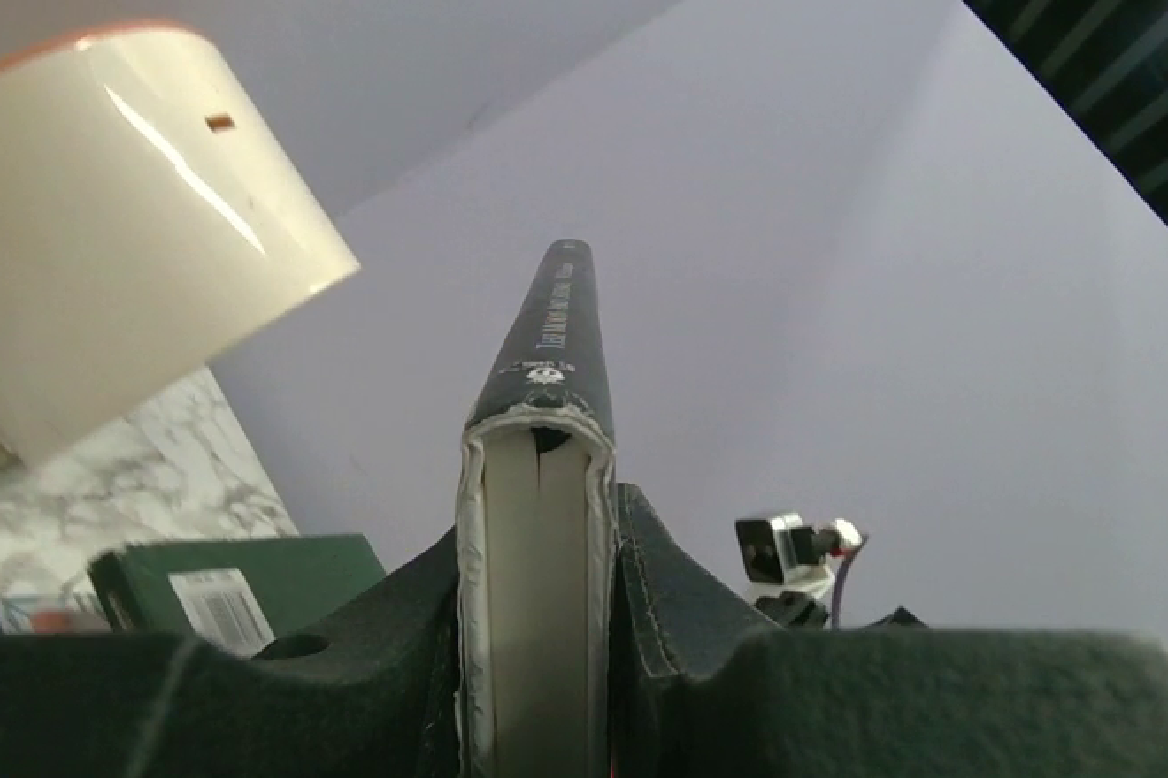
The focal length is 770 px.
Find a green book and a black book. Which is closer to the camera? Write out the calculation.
Green book: pixel (232, 591), depth: about 25.9 cm
Black book: pixel (535, 515), depth: about 8.2 cm
Compare the depths: 8.2 < 25.9
Closer: black book
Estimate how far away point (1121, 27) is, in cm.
224.3
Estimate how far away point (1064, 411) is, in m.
0.779
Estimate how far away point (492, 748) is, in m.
0.083
